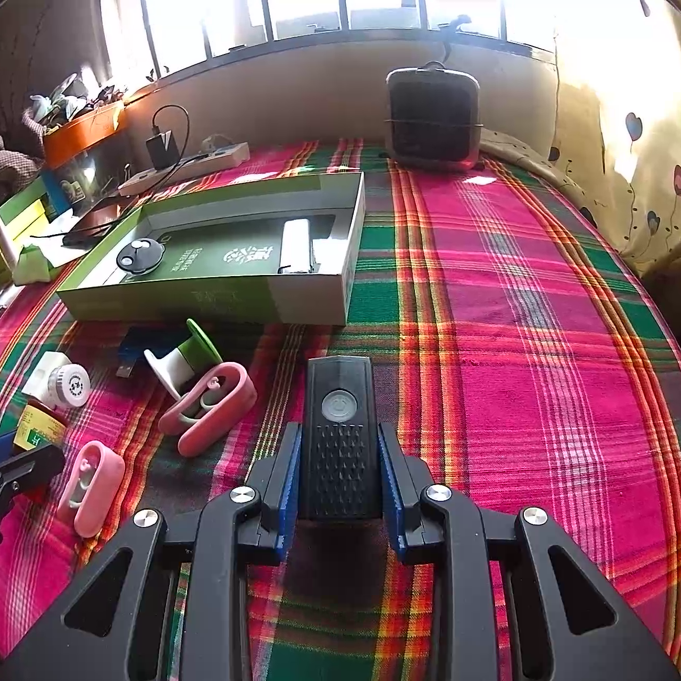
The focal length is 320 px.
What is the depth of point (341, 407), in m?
0.12
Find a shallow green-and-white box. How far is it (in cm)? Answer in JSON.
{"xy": [266, 249], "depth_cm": 23.6}
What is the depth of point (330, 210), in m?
0.26
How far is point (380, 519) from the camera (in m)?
0.10
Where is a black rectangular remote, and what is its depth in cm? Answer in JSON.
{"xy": [339, 452], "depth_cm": 10.5}
